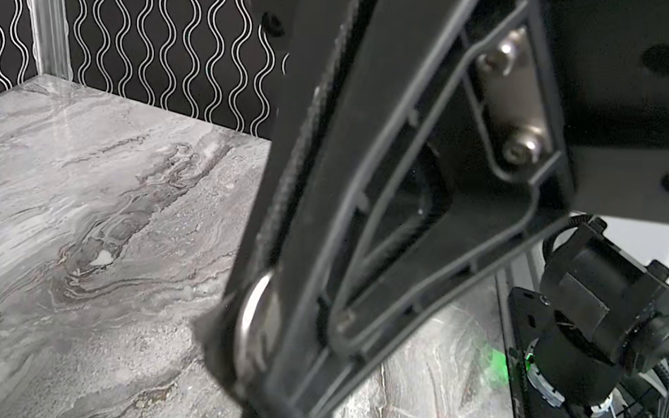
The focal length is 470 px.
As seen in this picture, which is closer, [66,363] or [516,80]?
[516,80]

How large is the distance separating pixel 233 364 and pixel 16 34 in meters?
0.812

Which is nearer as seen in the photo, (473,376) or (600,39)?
(600,39)

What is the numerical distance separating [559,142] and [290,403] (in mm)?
71

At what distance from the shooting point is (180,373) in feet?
1.298

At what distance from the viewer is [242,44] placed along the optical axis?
2.202 ft

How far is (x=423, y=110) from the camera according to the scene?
0.258ft

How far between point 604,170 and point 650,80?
19 mm

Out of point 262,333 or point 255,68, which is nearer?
point 262,333

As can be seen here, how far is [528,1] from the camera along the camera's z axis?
0.271ft

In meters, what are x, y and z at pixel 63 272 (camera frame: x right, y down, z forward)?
(-0.259, 0.054, 0.439)

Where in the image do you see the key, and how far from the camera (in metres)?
(252, 329), 0.072 metres

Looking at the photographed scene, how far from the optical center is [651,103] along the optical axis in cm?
9.6

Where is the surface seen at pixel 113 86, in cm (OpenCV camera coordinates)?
(-38.4, -19.9, 76.6)

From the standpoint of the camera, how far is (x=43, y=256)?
447 mm

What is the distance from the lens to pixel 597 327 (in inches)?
14.82

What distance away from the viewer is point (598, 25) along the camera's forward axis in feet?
0.298

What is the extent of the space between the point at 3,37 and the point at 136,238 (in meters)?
0.426
